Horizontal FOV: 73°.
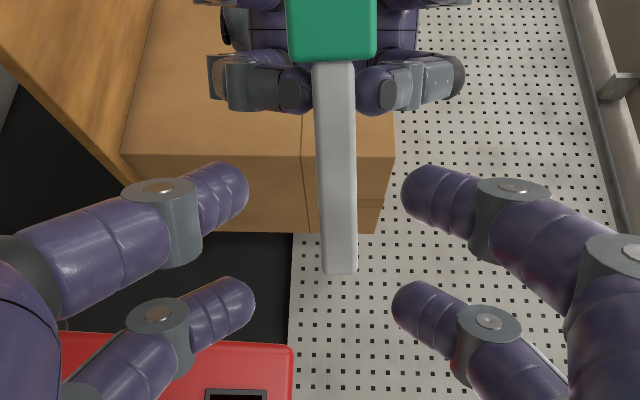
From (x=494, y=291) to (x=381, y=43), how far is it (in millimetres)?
1076

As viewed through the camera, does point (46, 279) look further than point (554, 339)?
No

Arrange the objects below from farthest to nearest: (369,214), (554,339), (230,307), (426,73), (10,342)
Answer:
(554,339)
(369,214)
(426,73)
(230,307)
(10,342)

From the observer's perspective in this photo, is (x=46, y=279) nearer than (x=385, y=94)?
Yes

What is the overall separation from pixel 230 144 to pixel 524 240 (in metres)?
0.69

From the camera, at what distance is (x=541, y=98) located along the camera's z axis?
4.709ft

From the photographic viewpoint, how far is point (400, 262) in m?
1.22

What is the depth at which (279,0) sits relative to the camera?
0.25 m

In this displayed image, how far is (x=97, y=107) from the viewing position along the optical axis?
68.6cm

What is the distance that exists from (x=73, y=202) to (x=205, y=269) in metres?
0.48

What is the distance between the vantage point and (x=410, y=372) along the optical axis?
3.640 ft

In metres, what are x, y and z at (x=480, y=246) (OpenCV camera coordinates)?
(0.044, 0.013, 0.120)

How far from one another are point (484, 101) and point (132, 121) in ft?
3.65

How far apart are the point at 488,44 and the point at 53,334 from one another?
1.69 metres

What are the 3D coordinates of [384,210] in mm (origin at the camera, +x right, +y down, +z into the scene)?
(191, 31, 1288)

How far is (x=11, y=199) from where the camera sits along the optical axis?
1353 millimetres

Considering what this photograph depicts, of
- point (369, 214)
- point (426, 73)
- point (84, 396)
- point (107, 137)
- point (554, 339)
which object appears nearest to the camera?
point (84, 396)

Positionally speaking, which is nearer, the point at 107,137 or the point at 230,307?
the point at 230,307

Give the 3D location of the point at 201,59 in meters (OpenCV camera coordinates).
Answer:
(-0.226, -0.268, 0.830)

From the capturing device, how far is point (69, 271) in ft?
0.29

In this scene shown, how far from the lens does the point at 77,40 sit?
630 millimetres

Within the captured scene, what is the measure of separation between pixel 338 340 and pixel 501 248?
3.596 feet

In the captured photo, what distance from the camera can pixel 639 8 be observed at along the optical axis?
1371 mm
